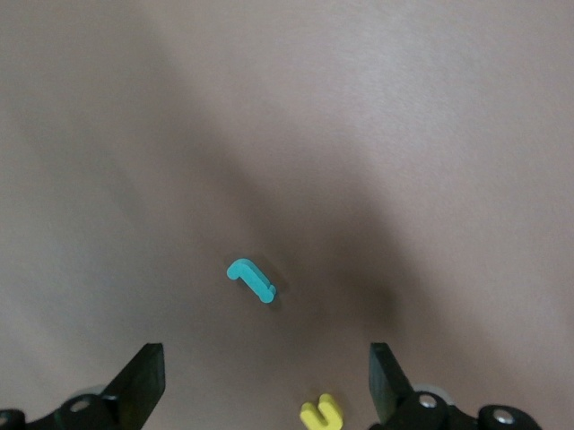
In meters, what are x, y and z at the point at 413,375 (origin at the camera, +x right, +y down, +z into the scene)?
(0.079, 0.099, 0.219)

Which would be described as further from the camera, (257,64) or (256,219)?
(256,219)

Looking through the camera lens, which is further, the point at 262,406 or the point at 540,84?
the point at 262,406

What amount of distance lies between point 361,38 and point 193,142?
0.11 metres

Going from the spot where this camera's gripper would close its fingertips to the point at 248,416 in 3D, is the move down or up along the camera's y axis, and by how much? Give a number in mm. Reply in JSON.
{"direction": "down", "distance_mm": 78}

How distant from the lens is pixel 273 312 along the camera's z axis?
22.4 centimetres

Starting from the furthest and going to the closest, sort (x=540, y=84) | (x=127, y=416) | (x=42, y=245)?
(x=42, y=245) → (x=540, y=84) → (x=127, y=416)

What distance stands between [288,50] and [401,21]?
59 millimetres

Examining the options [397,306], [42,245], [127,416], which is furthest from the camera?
[42,245]

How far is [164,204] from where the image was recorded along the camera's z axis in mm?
219

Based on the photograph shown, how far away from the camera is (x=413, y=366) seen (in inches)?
8.56

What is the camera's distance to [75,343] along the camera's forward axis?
0.26 metres

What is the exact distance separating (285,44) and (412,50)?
0.07 metres

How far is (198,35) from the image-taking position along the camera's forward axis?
0.631ft

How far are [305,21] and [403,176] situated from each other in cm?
9.8

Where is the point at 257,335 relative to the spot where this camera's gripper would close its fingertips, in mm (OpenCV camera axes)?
(-11, 15, 65)

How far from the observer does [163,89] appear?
20.2 cm

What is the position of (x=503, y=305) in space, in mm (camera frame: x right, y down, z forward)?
(124, 50, 200)

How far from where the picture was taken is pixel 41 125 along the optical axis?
220 mm

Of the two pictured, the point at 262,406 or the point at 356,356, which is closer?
the point at 356,356

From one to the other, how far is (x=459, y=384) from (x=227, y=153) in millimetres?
202

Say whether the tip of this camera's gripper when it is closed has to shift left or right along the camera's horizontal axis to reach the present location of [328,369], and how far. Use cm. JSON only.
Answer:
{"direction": "right", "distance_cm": 3.6}

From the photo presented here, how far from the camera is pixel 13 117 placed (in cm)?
22.1

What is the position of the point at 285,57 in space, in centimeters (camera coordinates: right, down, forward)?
(-0.2, -8.8, 18.8)

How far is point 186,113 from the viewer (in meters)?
0.20

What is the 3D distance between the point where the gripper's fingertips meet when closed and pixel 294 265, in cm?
6.2

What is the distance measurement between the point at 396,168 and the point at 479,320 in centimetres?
10.3
